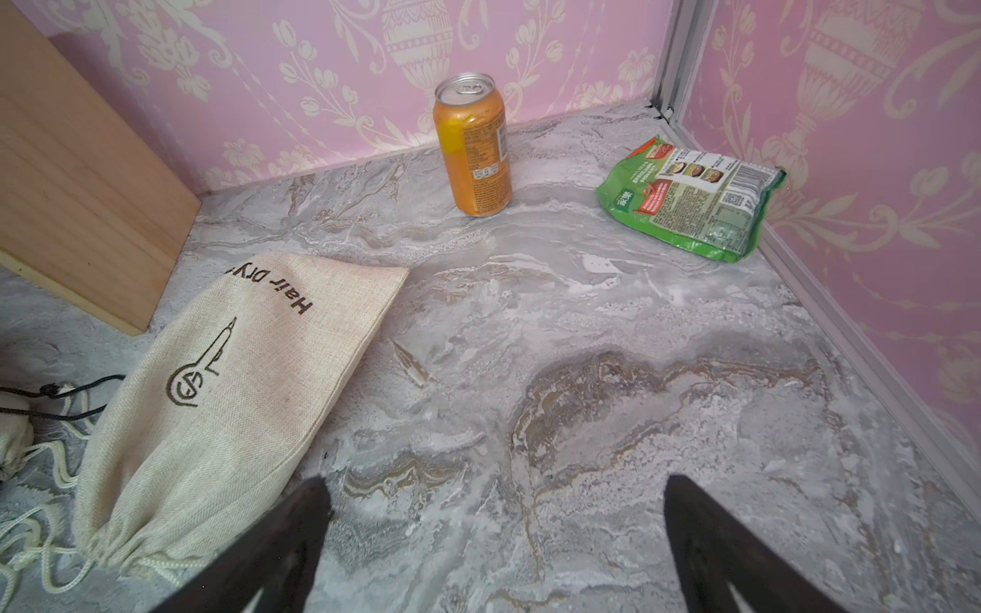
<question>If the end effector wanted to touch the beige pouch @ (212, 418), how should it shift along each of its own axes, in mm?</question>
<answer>163 millimeters left / 58 millimeters down / 86 millimeters forward</answer>
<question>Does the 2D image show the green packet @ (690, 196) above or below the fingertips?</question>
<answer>above</answer>
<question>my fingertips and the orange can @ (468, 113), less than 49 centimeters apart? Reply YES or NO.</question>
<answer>YES</answer>
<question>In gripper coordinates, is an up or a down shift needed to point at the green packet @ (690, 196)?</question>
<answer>up</answer>
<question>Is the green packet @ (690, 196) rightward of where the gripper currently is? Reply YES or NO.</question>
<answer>YES</answer>
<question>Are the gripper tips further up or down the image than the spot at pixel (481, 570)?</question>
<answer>up</answer>
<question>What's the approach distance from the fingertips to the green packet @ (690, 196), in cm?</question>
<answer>~27.0 centimeters</answer>
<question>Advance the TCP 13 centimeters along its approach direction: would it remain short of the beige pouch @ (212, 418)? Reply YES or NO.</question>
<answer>NO</answer>
